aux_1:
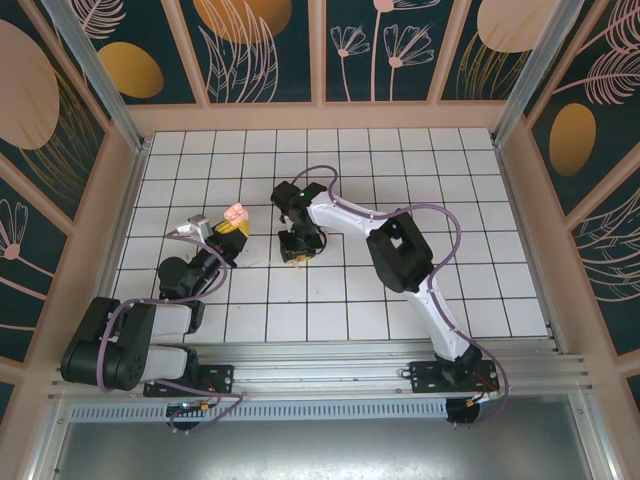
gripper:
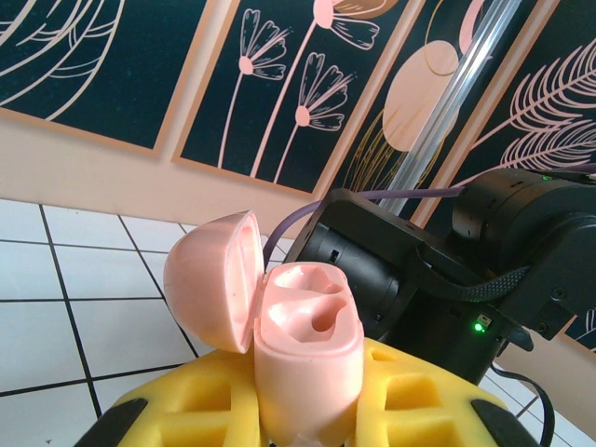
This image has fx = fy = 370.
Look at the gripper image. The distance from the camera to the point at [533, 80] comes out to 79cm.
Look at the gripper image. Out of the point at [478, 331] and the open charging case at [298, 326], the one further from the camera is the point at [478, 331].
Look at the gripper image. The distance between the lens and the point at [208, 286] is 6cm.
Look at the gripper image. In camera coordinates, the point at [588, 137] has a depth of 71cm.
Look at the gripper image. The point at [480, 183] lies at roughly 21cm from the camera.
